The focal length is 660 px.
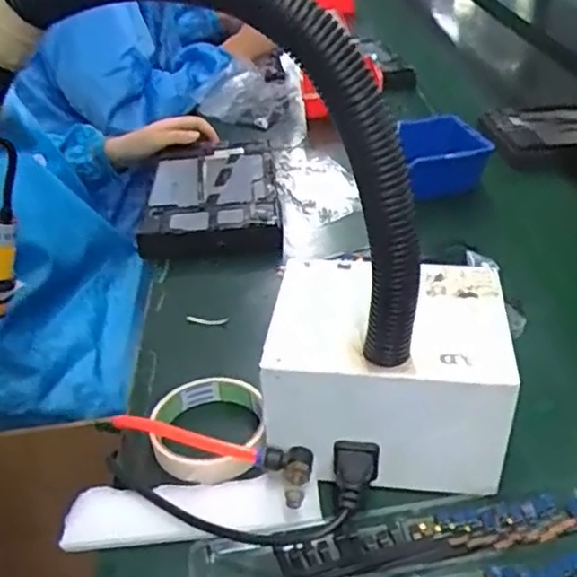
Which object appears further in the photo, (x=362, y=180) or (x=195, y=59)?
(x=195, y=59)

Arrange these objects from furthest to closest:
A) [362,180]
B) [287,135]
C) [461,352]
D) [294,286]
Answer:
[287,135], [294,286], [461,352], [362,180]

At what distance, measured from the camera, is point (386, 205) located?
0.35m

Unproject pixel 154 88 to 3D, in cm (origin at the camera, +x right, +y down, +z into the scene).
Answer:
(-20.5, -30.8, 102.2)

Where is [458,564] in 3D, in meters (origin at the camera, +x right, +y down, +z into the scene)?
(0.103, 0.167, 0.390)

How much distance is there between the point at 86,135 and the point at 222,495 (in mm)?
640

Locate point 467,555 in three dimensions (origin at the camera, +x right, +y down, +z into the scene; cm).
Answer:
(11.0, 16.3, 39.5)

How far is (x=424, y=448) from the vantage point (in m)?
0.42

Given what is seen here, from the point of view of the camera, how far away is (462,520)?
417mm

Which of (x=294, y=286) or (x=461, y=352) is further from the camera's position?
(x=294, y=286)

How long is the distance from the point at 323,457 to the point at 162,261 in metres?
0.35

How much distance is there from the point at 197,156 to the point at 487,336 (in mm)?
565

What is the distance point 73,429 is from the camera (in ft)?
2.46

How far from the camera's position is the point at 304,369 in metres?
0.40

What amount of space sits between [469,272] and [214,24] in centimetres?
86.8

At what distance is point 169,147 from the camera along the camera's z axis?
2.958 feet

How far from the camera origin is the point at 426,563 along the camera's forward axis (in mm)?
391

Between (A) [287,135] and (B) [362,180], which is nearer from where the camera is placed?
(B) [362,180]

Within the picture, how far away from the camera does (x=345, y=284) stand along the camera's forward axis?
465 millimetres

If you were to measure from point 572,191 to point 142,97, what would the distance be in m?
0.65

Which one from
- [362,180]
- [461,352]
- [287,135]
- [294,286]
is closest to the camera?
[362,180]

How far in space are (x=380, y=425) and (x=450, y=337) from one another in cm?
7.1

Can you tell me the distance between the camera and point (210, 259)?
2.299 ft
